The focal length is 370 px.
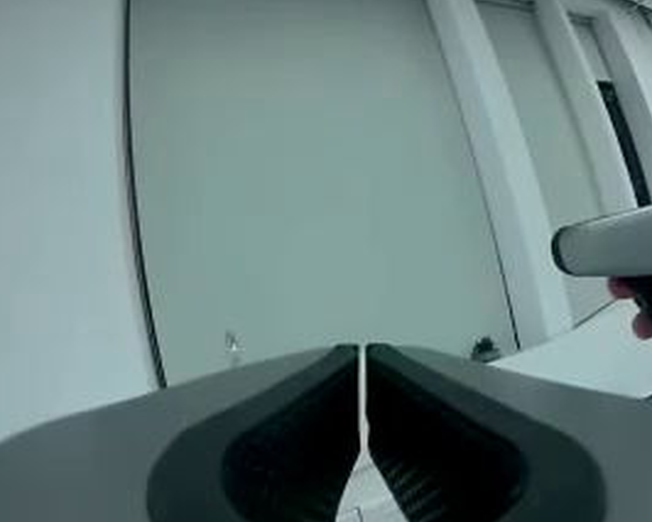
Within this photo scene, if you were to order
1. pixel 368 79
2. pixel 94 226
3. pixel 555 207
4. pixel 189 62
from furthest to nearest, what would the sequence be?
pixel 555 207, pixel 368 79, pixel 189 62, pixel 94 226

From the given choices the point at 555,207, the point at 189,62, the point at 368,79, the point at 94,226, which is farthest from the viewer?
the point at 555,207

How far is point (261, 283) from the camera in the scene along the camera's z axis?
4.394 feet

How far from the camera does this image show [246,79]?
1334mm

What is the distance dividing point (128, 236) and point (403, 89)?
4.258ft

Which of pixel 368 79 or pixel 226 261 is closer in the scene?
pixel 226 261

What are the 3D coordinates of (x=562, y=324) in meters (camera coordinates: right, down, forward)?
(1.112, 0.348, 1.596)

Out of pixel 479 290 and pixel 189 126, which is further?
pixel 479 290

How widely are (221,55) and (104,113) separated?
53.5cm

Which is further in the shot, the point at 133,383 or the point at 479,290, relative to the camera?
the point at 479,290

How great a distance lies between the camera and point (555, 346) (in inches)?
57.43

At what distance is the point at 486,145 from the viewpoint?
1.59 metres

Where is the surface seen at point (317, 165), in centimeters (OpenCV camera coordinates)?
(-3.7, -37.3, 141.8)

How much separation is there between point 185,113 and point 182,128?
59 mm

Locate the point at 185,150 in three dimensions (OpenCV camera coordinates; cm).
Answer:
(-51.8, -38.3, 126.6)

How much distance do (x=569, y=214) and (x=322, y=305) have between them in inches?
59.59

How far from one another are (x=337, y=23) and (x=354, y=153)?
646mm

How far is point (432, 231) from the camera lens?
156.9cm

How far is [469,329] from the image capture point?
160.8 centimetres

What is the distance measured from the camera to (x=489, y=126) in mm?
1545

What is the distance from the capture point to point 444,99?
162.6 centimetres

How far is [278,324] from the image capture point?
135.4 centimetres

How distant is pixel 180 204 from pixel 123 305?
1.297 ft
